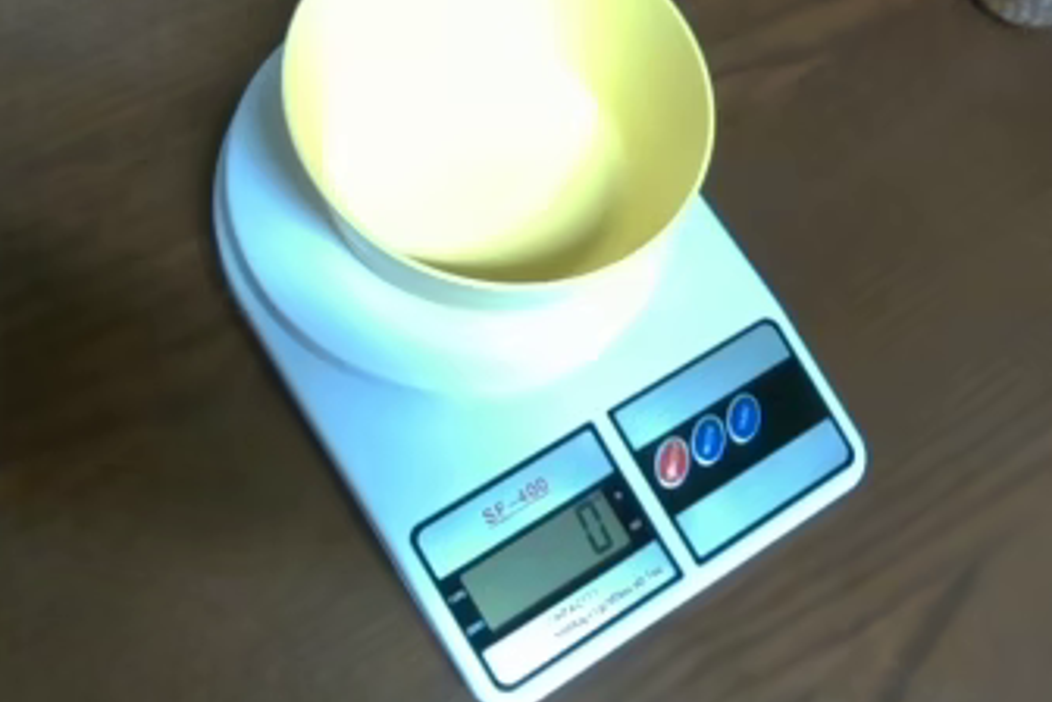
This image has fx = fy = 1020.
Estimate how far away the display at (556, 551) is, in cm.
31.3
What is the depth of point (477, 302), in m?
0.276
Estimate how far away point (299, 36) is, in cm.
27.1
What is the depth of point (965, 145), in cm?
39.2
